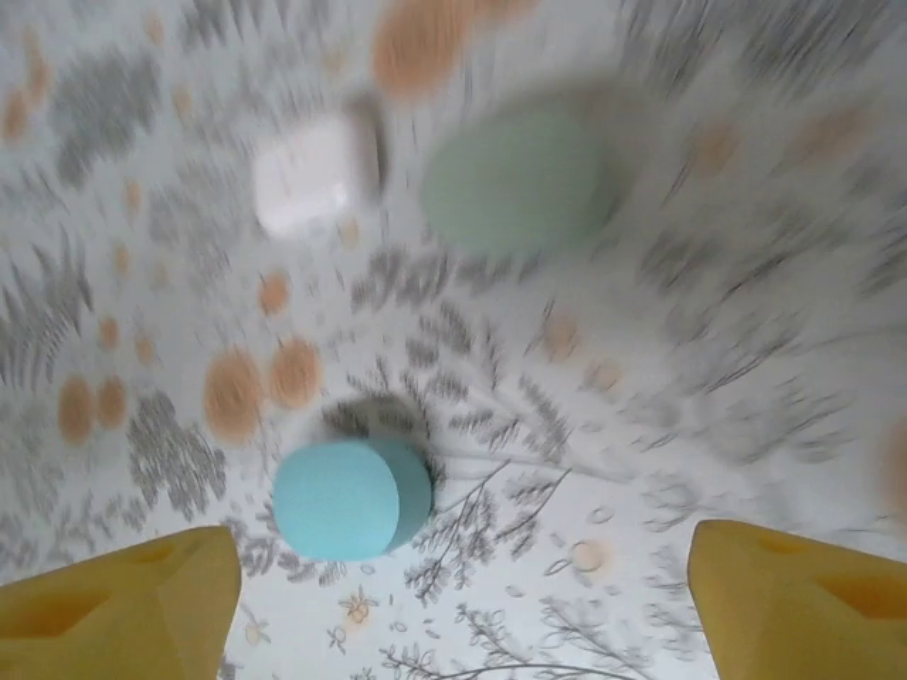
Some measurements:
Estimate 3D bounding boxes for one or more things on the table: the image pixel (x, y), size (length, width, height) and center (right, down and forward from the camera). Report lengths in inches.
1. green oval object: [525, 180]; [2.3, 1.5, 0.9]; [0.8, -1.8, 6.8] in
2. light blue cylinder: [336, 500]; [2.2, 1.5, 1.0]; [-1.4, 2.2, 7.8] in

